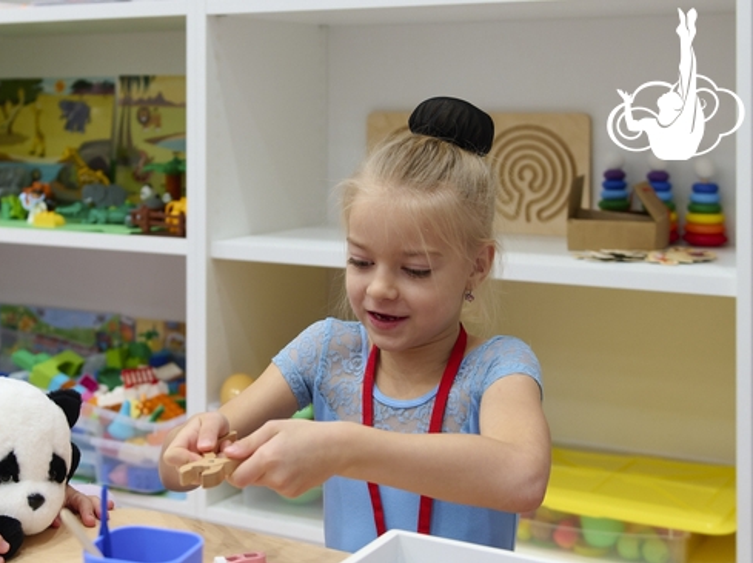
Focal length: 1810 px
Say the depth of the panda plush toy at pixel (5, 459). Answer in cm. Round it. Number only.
164
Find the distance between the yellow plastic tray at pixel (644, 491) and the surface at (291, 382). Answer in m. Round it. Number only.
0.62
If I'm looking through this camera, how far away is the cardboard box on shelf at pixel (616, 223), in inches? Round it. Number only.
85
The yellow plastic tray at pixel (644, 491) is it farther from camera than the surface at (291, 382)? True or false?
true
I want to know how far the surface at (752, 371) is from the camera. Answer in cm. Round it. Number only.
195
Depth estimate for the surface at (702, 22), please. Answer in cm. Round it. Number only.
221
